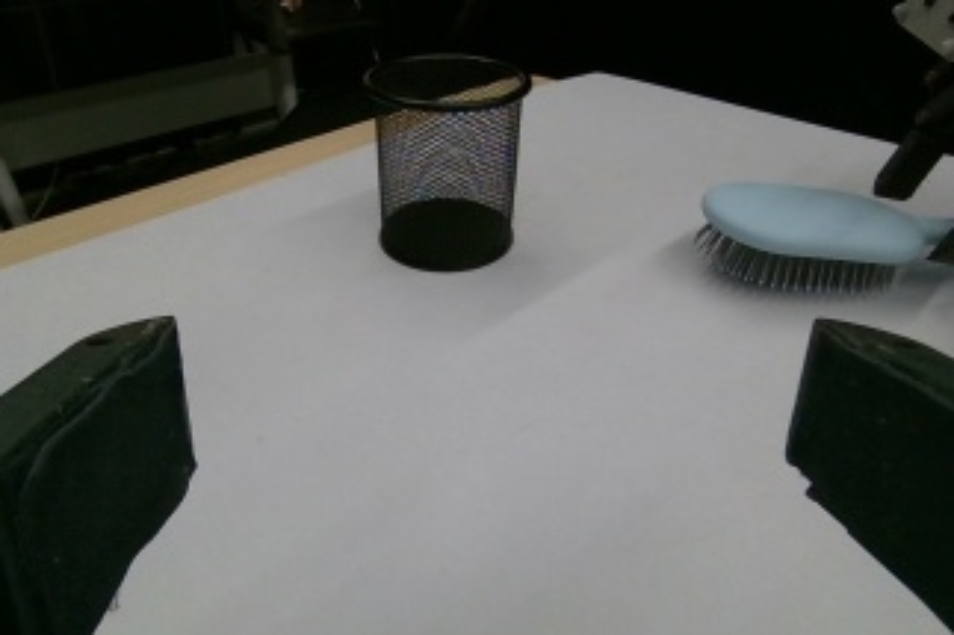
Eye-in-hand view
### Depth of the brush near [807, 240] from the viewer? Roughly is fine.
Roughly 34 cm.

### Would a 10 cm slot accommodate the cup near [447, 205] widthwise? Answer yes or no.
Yes.

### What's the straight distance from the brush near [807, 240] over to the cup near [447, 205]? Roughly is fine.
Estimated: 19 cm.

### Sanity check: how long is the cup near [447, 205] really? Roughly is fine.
My estimate is 13 cm.

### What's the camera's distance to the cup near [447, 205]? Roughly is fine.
Estimated at 35 cm.

